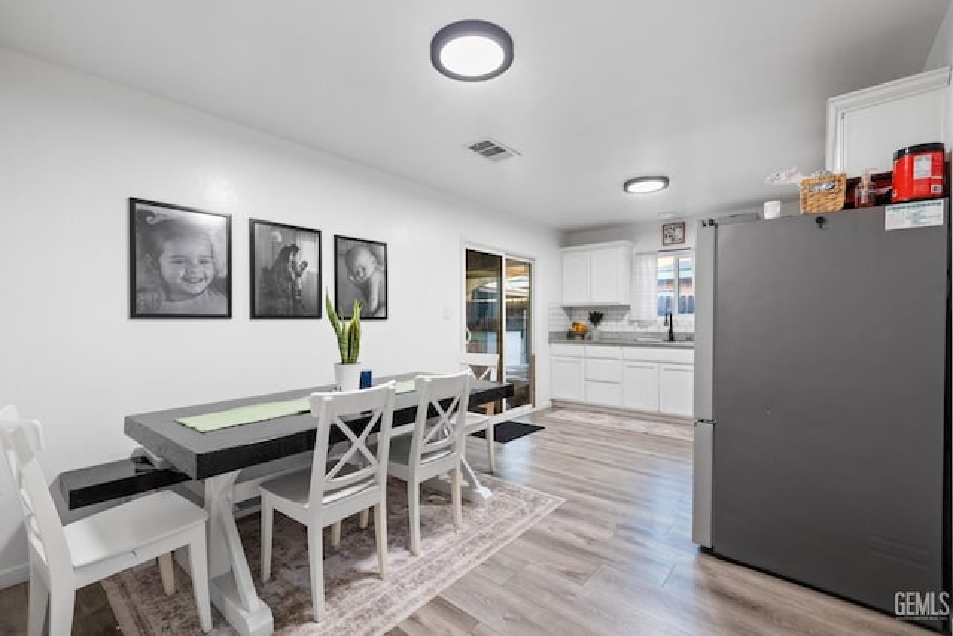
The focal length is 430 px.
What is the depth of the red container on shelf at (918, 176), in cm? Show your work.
Edges: (918, 144), (918, 200)
True span ≈ 21.1 cm
Span in pixels = 200 − 144 = 56 px
Depth = focal length × true span / span in pixels = 430 × 21.1 / 56 = 162.0 cm
